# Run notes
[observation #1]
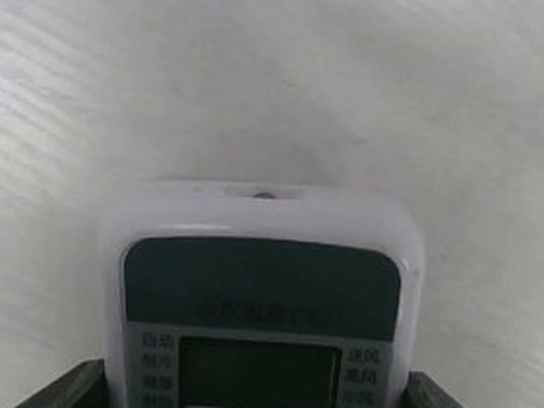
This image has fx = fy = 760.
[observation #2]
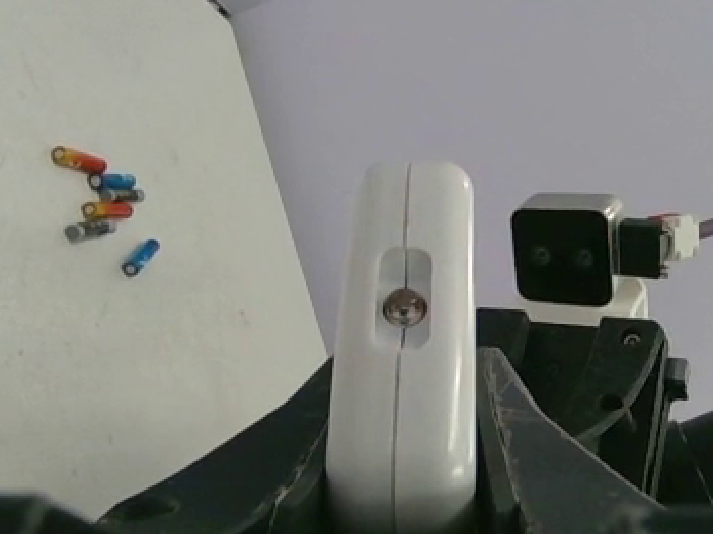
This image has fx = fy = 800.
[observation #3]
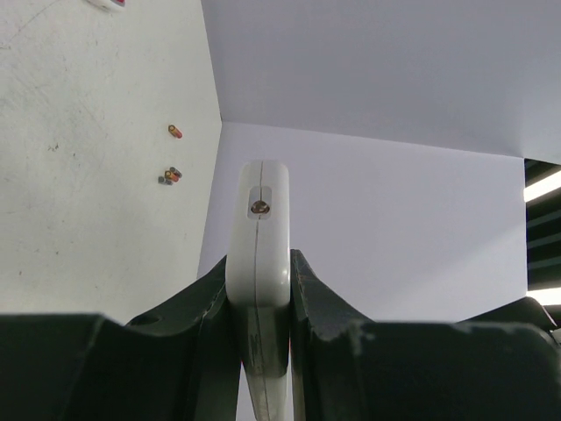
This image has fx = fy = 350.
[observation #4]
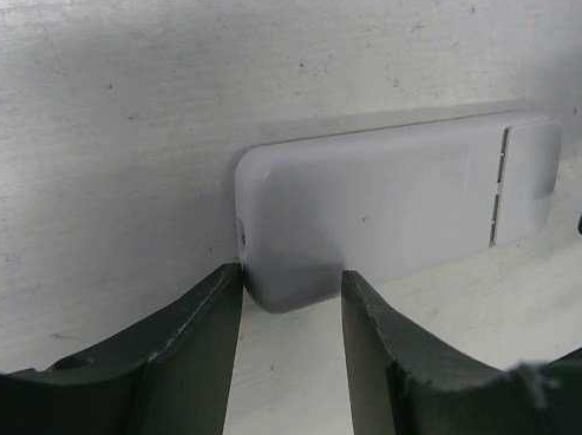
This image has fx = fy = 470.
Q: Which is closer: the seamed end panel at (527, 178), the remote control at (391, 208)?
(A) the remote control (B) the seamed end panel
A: (A) the remote control
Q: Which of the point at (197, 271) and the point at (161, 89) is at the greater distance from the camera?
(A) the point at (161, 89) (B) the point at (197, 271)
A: (B) the point at (197, 271)
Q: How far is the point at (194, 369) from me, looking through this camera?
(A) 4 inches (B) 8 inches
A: (A) 4 inches
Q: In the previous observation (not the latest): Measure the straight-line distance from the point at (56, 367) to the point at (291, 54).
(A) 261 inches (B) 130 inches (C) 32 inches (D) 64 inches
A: (C) 32 inches
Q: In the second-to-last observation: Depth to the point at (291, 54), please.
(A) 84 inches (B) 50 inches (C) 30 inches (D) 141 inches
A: (C) 30 inches
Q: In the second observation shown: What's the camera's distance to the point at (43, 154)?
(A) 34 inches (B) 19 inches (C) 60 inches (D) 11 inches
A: (B) 19 inches
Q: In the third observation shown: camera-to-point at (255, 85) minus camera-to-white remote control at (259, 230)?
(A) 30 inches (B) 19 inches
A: (A) 30 inches
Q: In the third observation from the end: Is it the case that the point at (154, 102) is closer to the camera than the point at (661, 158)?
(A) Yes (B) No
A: (A) Yes
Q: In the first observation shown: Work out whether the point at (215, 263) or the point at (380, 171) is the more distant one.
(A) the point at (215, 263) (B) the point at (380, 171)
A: (B) the point at (380, 171)
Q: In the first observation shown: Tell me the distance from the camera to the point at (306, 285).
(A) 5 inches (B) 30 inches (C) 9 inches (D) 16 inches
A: (A) 5 inches
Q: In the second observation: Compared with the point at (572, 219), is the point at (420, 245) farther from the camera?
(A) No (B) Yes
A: (A) No
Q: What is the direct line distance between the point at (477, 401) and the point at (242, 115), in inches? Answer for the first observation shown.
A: 3 inches
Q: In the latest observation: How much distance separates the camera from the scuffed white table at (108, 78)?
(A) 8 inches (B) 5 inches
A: (B) 5 inches
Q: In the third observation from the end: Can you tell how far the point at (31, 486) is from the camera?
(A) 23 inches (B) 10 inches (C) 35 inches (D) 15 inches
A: (D) 15 inches
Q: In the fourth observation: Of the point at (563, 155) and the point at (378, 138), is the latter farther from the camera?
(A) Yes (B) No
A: (B) No
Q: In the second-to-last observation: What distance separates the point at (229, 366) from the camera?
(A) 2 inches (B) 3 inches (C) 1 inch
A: (B) 3 inches
